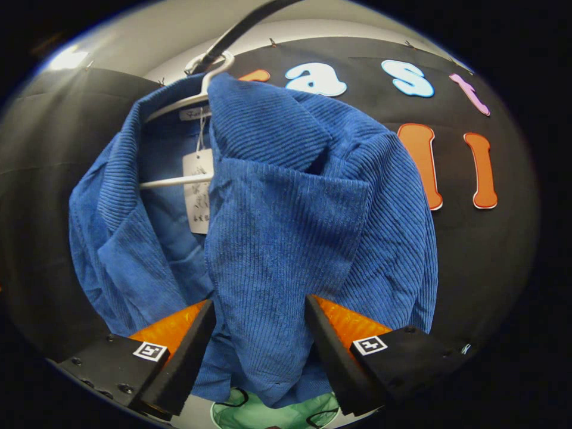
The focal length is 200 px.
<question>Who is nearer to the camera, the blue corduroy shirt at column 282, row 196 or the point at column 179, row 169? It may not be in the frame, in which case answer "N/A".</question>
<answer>The blue corduroy shirt at column 282, row 196.</answer>
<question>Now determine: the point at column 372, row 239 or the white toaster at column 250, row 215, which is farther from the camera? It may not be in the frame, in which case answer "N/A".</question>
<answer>N/A</answer>
